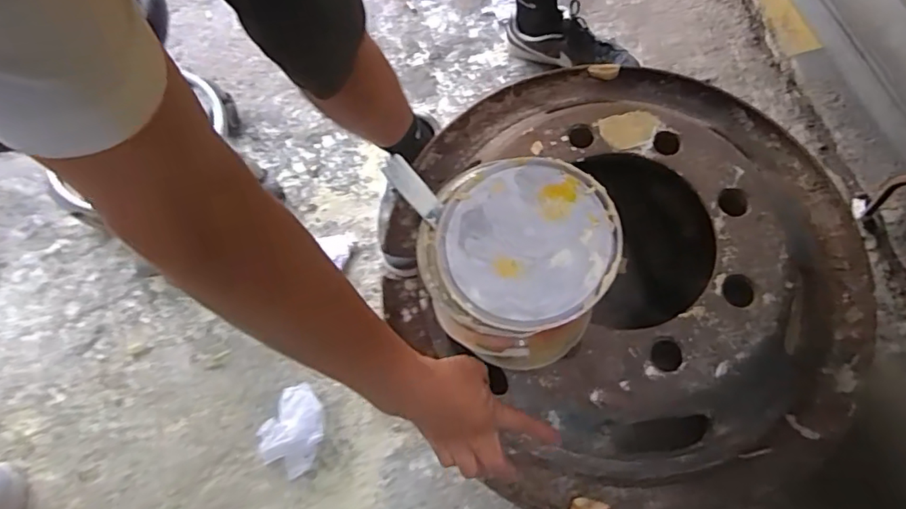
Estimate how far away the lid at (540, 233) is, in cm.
44.0
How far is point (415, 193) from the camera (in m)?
0.45
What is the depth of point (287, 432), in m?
0.77
